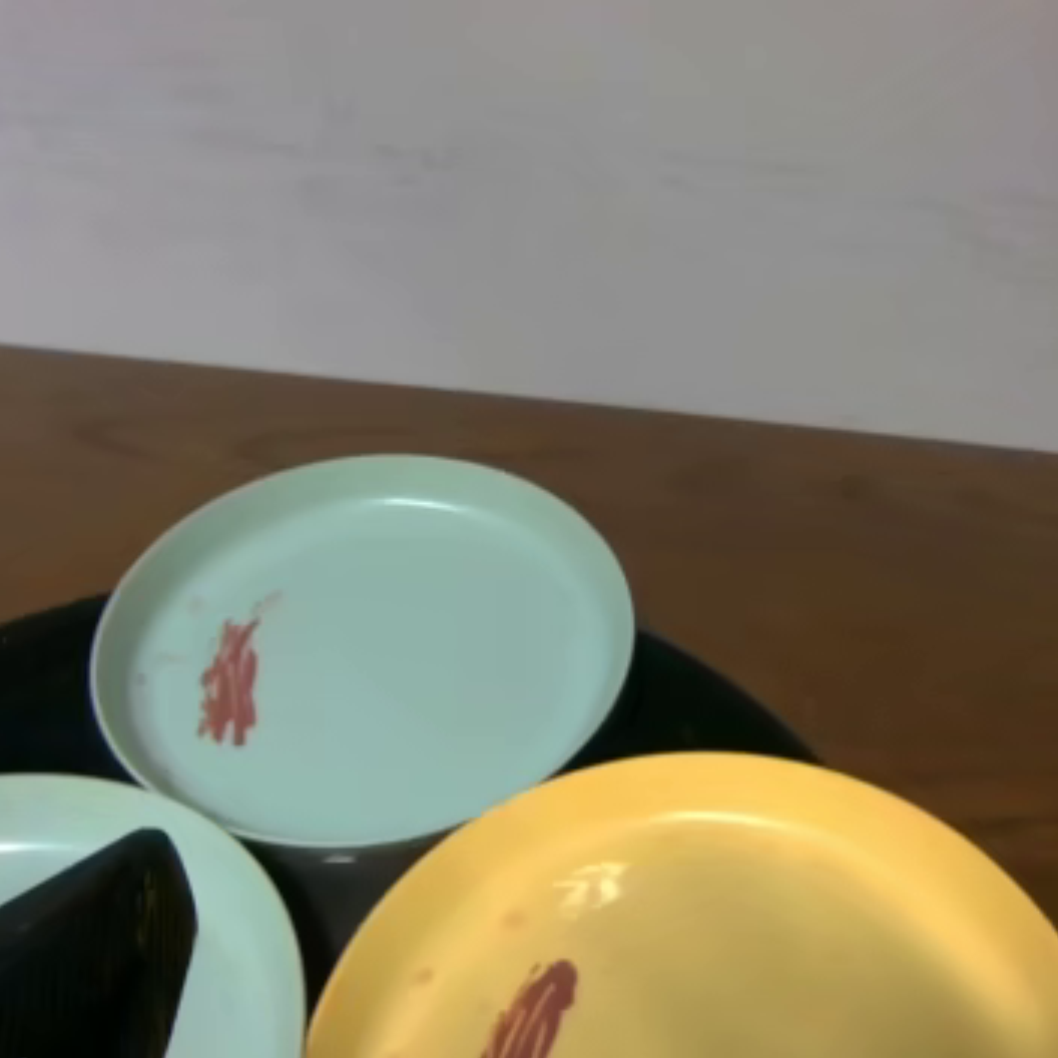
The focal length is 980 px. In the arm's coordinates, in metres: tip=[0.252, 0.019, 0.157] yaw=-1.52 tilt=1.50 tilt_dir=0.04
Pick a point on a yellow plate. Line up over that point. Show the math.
Yellow plate: pixel (704, 918)
Spot straight below the gripper: below the image
Offset right in the image ≈ 0.030 m
Offset up in the image ≈ 0.122 m
Image right, in the arm's axes = (cos(yaw), sin(yaw)) = (cos(-1.52), sin(-1.52)) = (0.051, -0.999)
Image up, in the arm's axes = (-sin(yaw), cos(yaw)) = (0.999, 0.051)
Move = offset right × image right + offset up × image up = 0.030 × (0.051, -0.999) + 0.122 × (0.999, 0.051) = (0.123, -0.024) m
Goal = tip + move = (0.252, 0.019) + (0.123, -0.024) = (0.375, -0.005) m
Length of the move = √(0.123² + (-0.024)²) = 0.125 m
Lined up already (within 0.02 m)? 0.125 ≥ 0.02, so no
